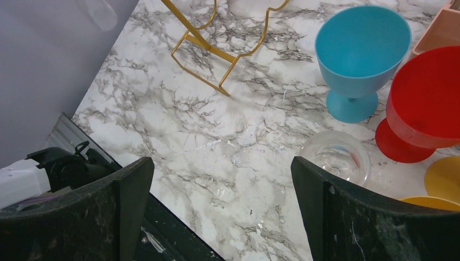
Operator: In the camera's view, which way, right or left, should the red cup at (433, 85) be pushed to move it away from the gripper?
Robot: right
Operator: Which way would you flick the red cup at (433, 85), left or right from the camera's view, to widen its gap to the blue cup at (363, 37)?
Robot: right
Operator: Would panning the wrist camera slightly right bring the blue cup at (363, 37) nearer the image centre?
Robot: yes
